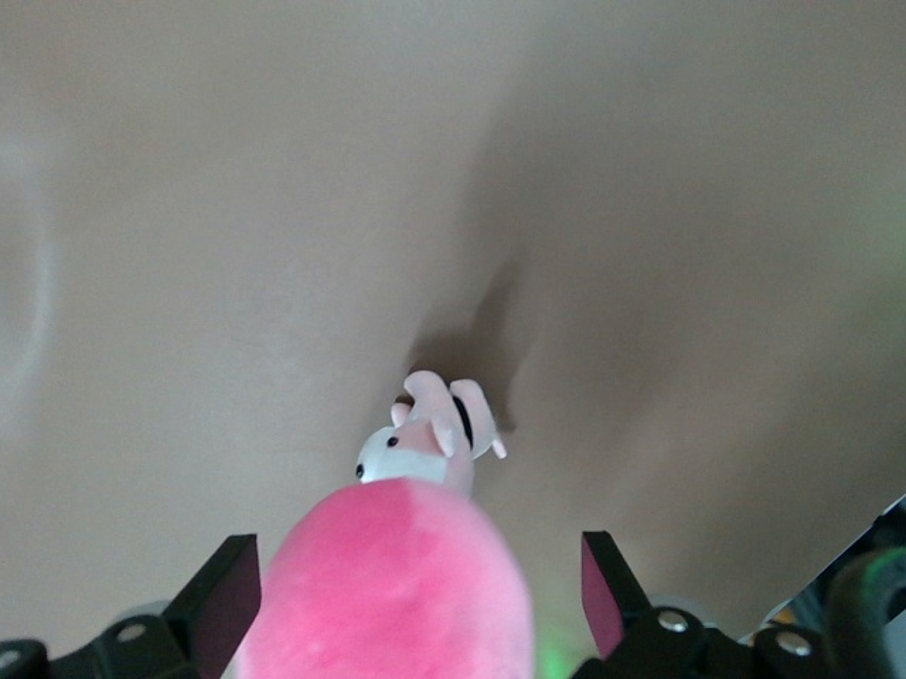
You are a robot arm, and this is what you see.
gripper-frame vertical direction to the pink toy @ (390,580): Down.
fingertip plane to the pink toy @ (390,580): 38 millimeters.
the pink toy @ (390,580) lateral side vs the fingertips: Left.
